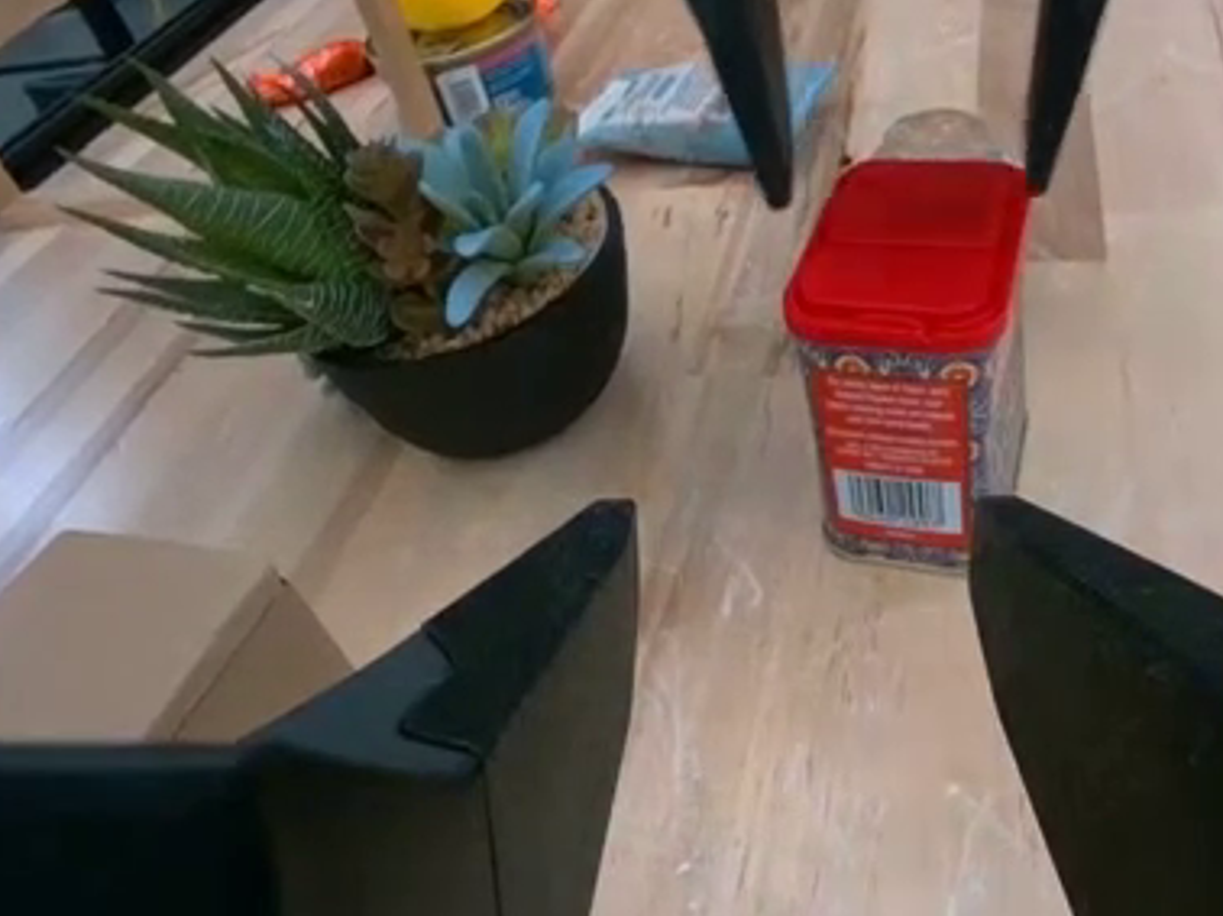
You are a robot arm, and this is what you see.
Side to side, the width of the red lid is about 4.7 cm.
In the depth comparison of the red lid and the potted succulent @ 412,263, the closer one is the red lid.
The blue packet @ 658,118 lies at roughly 44.2 cm from the camera.
